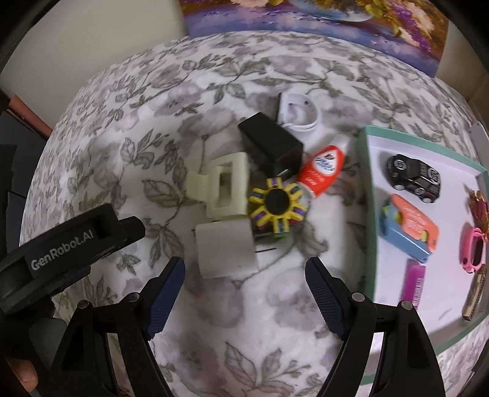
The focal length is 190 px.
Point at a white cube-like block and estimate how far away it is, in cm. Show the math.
Position in the image: (226, 248)
Edges: (197, 253), (254, 245)
Size in the image = √((254 − 197)² + (253 − 245)²) = 58 px
True size ≈ 4.1 cm
Distance = focal length × true size ÷ size in the image = 190 × 4.1 ÷ 58 = 13.4 cm
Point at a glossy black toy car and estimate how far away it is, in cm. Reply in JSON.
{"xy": [403, 173], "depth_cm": 12.5}
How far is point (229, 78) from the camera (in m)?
0.209
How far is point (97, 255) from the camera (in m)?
0.067
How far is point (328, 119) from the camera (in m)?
0.171
